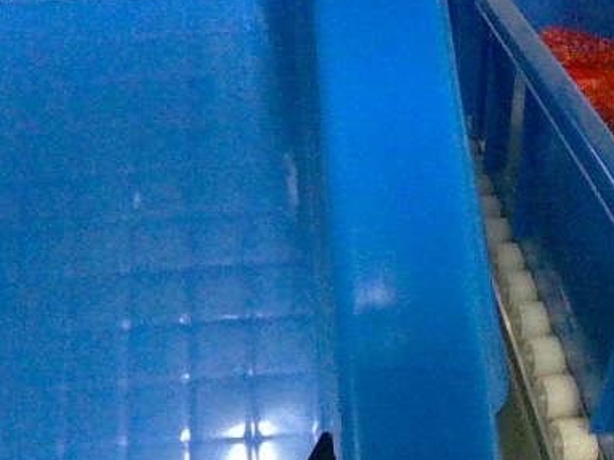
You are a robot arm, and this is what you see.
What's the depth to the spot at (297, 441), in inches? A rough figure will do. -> Estimated at 9 inches.
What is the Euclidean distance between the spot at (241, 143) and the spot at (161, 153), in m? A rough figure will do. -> Somewhere around 0.03 metres.
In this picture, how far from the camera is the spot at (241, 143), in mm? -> It's roughly 264 millimetres from the lens.
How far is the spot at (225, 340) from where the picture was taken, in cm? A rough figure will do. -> 23 centimetres, roughly.
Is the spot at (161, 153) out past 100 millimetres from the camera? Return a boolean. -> true
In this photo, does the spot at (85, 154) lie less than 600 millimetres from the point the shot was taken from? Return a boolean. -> true
